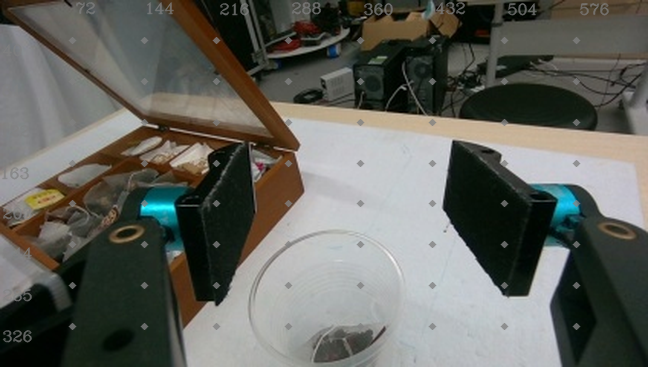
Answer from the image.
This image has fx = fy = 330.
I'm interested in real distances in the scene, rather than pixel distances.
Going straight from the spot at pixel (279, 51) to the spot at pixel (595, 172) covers 270.7 cm.
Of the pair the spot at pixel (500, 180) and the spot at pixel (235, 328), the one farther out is the spot at pixel (235, 328).
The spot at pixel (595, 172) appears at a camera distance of 30.5 cm.
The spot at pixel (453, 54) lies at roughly 232.9 cm from the camera.
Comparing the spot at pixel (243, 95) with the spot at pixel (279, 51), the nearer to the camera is the spot at pixel (243, 95).
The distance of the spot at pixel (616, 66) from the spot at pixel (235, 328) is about 242.8 cm.
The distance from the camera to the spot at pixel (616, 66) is 182.5 cm.
